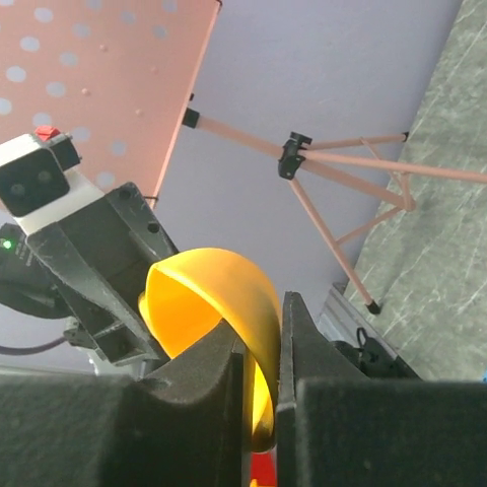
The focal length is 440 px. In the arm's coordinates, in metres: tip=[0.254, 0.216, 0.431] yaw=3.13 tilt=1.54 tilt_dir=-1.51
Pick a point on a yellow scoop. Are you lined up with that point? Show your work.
Yellow scoop: pixel (206, 284)
Going straight down, the gripper lands at: (274, 296)
Offset right in the image ≈ 0.023 m (as if seen from straight overhead; perspective puts the point's pixel left of the landing spot)
Offset up in the image ≈ -0.016 m (as if seen from straight overhead; perspective puts the point's pixel above the landing spot)
Image right, in the arm's axes = (cos(yaw), sin(yaw)) = (cos(3.13), sin(3.13)) = (-1.000, 0.012)
Image up, in the arm's axes = (-sin(yaw), cos(yaw)) = (-0.012, -1.000)
Move = offset right × image right + offset up × image up = 0.023 × (-1.000, 0.012) + (-0.016) × (-0.012, -1.000) = (-0.023, 0.016) m
New position = tip + move = (0.254, 0.216) + (-0.023, 0.016) = (0.231, 0.232) m
Length of the move = √((-0.023)² + 0.016²) = 0.028 m
Lined up (within 0.02 m)? 0.028 ≥ 0.02, so no
